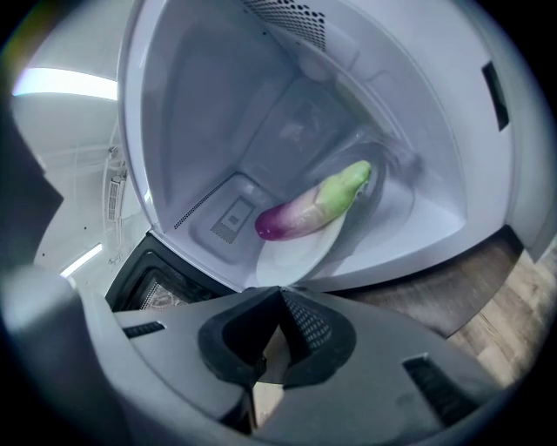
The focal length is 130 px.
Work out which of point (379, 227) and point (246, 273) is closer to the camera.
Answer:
point (379, 227)
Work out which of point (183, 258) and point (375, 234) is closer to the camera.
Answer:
point (375, 234)
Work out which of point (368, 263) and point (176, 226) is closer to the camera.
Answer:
point (368, 263)
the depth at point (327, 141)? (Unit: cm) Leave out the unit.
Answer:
25.6
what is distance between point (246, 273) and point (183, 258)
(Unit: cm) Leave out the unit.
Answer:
11.4
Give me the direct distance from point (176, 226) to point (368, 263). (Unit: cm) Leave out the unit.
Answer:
26.4
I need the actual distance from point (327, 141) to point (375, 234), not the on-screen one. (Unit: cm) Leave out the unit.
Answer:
25.4
